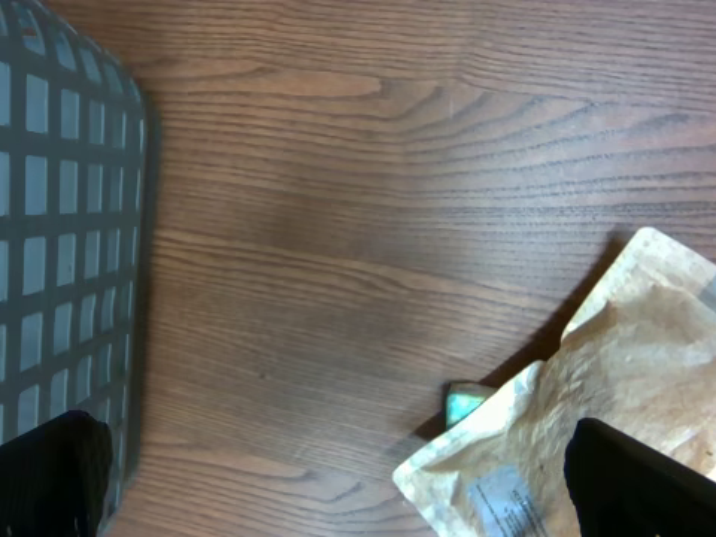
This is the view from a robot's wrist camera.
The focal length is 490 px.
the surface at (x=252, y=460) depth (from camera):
0.366m
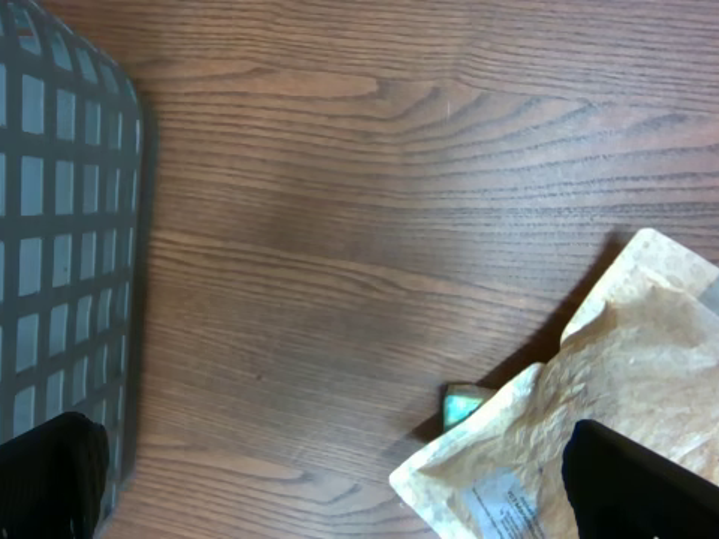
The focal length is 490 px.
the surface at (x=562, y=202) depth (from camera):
0.316m
